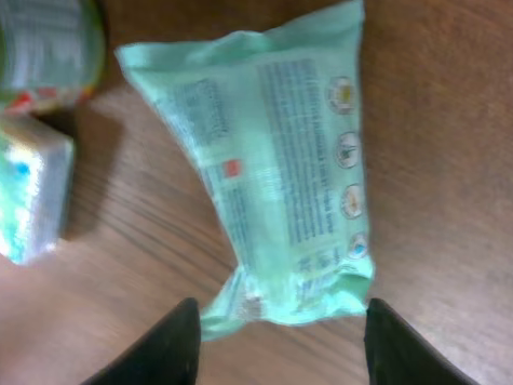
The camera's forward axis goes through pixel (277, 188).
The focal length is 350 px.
1. Using a camera-centered coordinate system with x right, y down, z forward, where is the green-lidded jar, in millimetres?
[-86, -49, 116]
2. Please provide the x, y, z coordinates, in millimetres, of the pale green pouch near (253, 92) in a frame centered at the closed fingertips of the gripper and aligned with the camera (x right, y down, z forward).
[-8, -66, 18]
